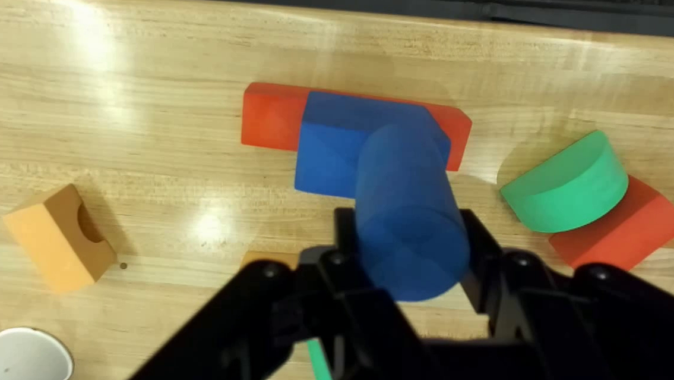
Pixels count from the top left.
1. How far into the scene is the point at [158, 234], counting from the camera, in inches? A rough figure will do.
14 in
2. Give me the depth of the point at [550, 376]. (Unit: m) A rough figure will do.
0.08 m
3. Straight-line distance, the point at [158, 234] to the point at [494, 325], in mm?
307 mm
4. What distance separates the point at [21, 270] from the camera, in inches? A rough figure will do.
15 in
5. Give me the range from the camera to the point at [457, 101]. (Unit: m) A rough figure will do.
0.31 m
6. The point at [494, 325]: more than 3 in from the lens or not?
yep
